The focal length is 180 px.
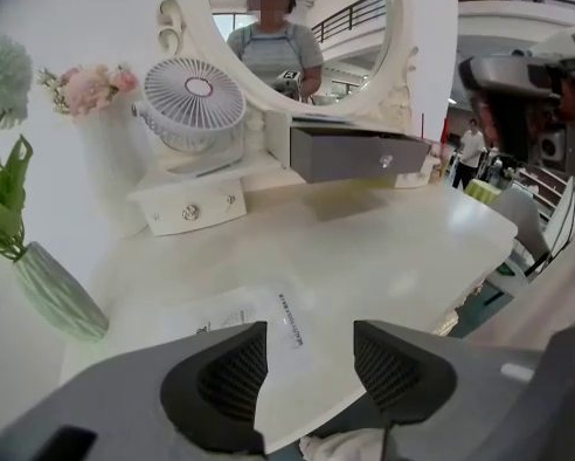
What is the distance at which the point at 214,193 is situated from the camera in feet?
0.92

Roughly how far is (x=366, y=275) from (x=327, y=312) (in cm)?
7.4

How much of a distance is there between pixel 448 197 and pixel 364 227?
359 millimetres

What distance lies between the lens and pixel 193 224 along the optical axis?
29.1 cm

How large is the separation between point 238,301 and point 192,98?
26.1 cm

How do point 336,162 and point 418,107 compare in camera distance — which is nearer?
point 336,162

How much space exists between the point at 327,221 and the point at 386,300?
0.553 feet

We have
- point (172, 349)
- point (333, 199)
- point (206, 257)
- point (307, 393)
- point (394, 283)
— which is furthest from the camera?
point (333, 199)

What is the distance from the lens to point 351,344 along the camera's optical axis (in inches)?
5.58

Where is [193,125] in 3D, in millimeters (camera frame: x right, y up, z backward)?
(-118, 128, -192)

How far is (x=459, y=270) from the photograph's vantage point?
7.41 inches

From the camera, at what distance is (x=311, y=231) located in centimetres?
28.7

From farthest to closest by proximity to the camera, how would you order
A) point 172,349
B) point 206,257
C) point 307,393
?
point 206,257, point 307,393, point 172,349

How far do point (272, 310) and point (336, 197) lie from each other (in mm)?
289

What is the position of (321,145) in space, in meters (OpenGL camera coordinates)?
(0.037, 0.097, -0.188)

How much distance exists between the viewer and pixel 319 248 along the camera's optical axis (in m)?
0.25

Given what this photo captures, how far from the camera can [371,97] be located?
0.36 m

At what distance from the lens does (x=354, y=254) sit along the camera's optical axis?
0.24m

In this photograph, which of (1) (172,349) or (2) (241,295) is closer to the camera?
(1) (172,349)

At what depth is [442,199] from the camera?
37.3 centimetres

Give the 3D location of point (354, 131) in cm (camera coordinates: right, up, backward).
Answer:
(10.6, 16.5, -25.6)

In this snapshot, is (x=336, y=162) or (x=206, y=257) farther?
(x=206, y=257)

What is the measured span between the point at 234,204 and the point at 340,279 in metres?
0.22
